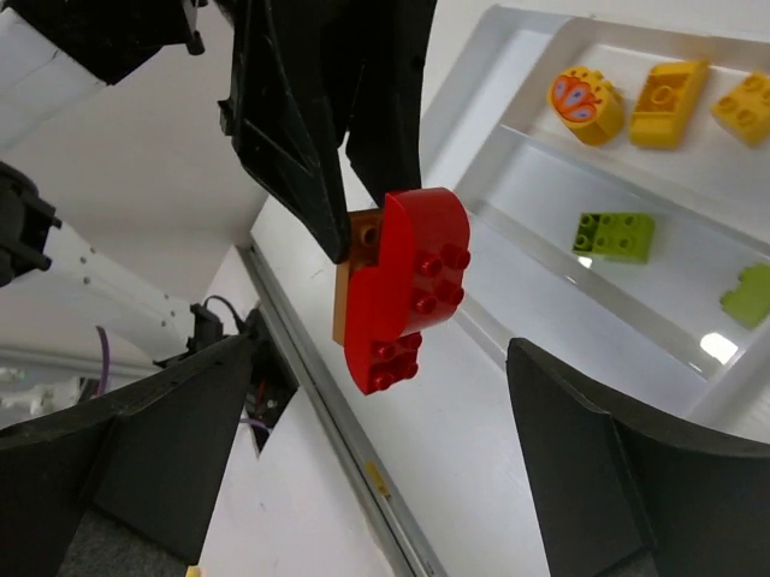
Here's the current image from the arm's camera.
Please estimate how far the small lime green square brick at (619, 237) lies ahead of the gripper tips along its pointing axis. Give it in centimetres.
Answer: around 15.4 centimetres
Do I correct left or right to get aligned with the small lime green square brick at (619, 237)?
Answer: right
